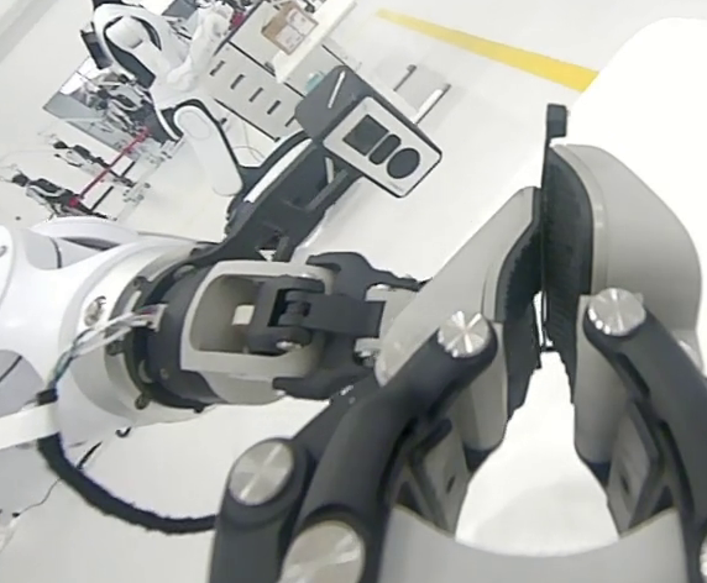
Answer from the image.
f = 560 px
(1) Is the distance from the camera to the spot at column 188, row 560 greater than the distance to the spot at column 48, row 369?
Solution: yep
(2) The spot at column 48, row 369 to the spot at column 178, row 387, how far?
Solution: 48 mm
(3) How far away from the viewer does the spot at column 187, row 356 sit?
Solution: 222 mm
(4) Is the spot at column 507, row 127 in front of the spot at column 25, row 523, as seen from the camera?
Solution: yep
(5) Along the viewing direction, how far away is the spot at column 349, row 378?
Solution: 197 mm
